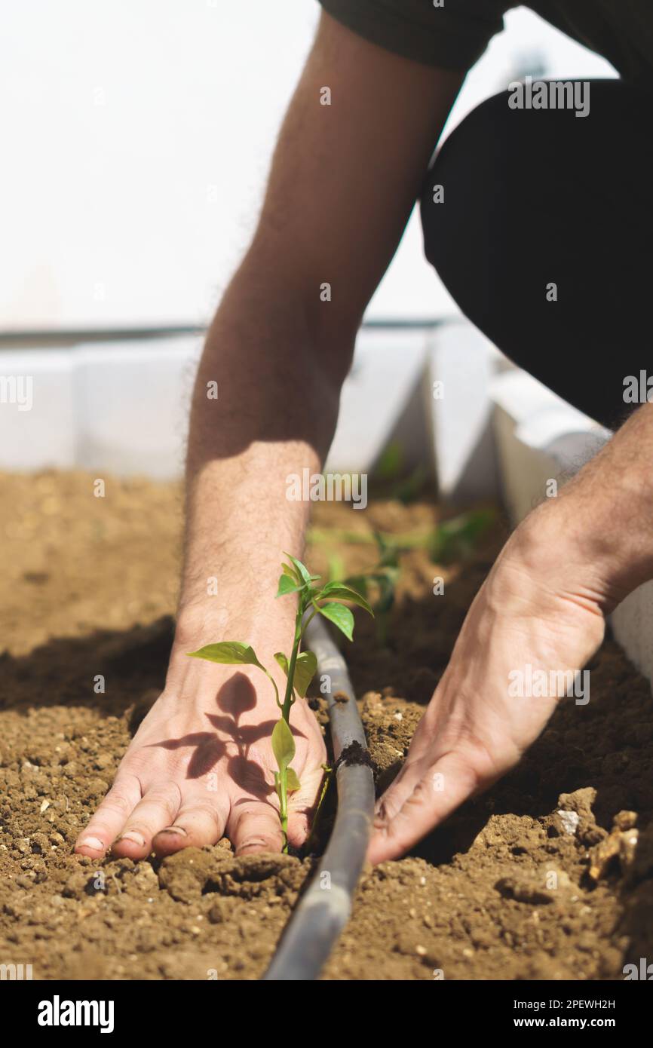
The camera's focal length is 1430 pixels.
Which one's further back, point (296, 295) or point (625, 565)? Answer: point (296, 295)
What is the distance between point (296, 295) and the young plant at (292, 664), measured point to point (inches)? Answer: 11.6
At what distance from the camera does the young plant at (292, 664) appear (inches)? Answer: 29.9
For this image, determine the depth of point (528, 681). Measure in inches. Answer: 28.1
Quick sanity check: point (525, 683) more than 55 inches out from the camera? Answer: No.
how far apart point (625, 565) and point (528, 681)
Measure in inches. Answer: 2.9
